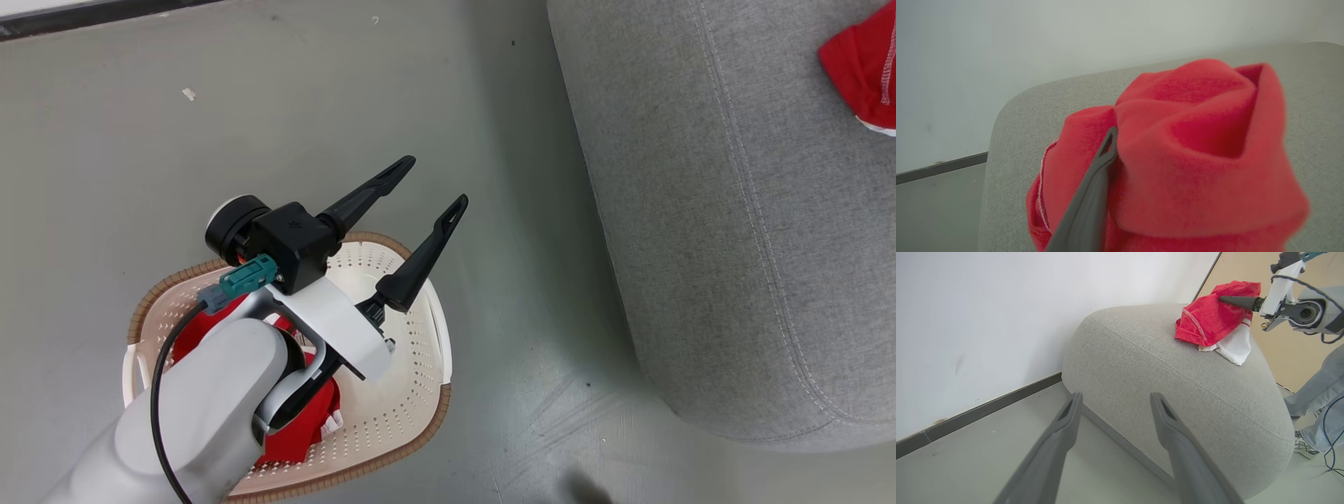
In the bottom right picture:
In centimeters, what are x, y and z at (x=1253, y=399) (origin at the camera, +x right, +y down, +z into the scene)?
(24.9, 4.8, 31.0)

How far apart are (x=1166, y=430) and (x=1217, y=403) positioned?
0.892ft

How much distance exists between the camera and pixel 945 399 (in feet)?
1.15

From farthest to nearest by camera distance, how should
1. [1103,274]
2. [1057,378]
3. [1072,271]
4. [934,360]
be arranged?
[1057,378] → [1103,274] → [1072,271] → [934,360]

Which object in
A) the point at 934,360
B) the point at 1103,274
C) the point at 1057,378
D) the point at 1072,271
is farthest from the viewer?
the point at 1057,378

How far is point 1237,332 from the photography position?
1.198ft

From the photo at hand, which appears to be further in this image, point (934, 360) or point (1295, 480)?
point (1295, 480)

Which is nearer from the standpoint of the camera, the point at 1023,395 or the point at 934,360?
the point at 934,360

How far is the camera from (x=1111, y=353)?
14.64 inches

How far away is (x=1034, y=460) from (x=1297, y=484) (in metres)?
1.07

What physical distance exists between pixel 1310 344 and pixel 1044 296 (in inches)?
72.60

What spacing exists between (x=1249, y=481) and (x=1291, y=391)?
5.458 ft

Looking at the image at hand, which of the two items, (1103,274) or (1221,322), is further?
(1103,274)

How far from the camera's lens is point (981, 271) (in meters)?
0.27

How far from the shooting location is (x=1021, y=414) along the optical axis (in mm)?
498

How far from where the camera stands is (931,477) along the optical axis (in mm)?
318

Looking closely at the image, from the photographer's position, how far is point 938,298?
0.25 metres

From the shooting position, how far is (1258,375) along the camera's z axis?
1.238ft

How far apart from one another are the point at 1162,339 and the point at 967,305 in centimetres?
36.8

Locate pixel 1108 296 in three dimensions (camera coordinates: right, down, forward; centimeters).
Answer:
(-3.7, -26.8, 58.8)

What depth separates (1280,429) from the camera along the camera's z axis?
0.29 metres

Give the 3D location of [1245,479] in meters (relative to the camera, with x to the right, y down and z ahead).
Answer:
(0.230, 0.191, 0.301)

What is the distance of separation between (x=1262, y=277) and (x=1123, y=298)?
1241mm
